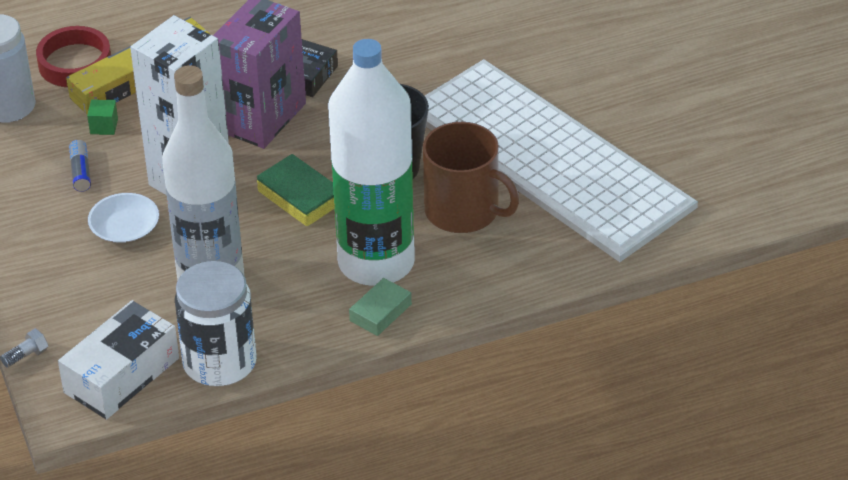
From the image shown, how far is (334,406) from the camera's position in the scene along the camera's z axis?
366.7 centimetres

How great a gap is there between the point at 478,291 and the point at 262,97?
0.361 metres

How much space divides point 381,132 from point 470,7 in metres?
0.557

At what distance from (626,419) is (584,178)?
36.82 inches

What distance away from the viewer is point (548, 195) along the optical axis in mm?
2759

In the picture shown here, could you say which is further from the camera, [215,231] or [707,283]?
[707,283]

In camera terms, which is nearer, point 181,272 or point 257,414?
point 181,272

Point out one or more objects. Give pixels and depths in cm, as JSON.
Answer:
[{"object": "keyboard", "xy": [562, 162], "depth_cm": 279.8}, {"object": "jar", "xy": [215, 323], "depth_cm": 250.1}]

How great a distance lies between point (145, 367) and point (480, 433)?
1.143 meters

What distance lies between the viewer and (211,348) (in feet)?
8.287

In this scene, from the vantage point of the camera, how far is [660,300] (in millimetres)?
3819

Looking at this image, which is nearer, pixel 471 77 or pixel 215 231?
pixel 215 231

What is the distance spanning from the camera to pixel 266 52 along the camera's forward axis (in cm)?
276.7

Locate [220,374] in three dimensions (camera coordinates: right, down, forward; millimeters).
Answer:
(-219, 145, 2555)

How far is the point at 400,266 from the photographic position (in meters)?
2.674

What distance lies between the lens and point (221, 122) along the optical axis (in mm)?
2746

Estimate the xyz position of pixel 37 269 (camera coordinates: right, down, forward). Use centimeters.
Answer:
(-44.1, 3.4, 270.9)

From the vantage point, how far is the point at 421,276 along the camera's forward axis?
269.0 cm
